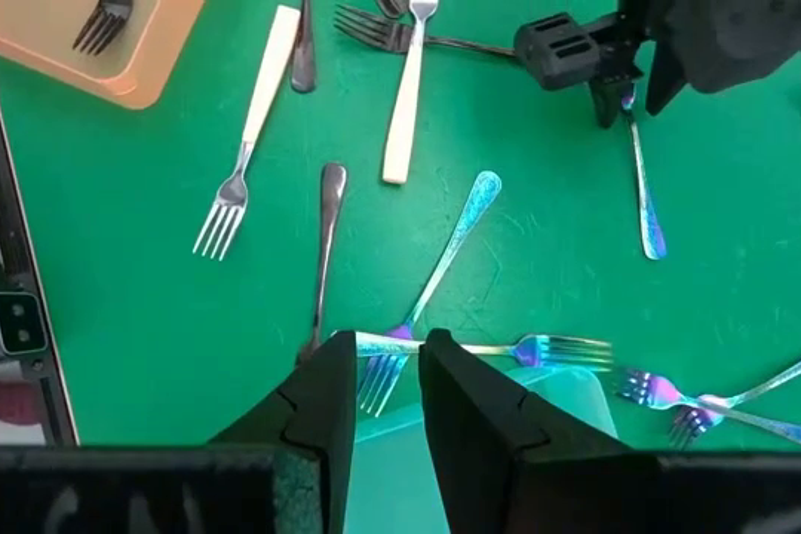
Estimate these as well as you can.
**Would lining up on the dark-grey fork located at (327, 244) mean heading right? Write 1 for yes and 0 for no.**
0

**Determine if the end effector, advanced 32 cm along its pointing direction, would still be short of the dark-grey fork located at (327, 244). Write 1 for yes and 0 for no.**
0

